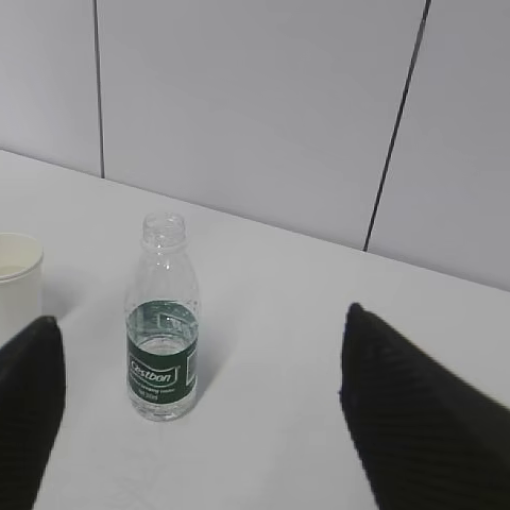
is the bottle thinner than 1.4 inches across
Write 1 for yes and 0 for no. 0
Looking at this photo, is the wall panels or the cup farther from where the picture was taken? The wall panels.
Compute the depth of the bottle in camera coordinates. Round it. Spell it out. Fifteen inches.
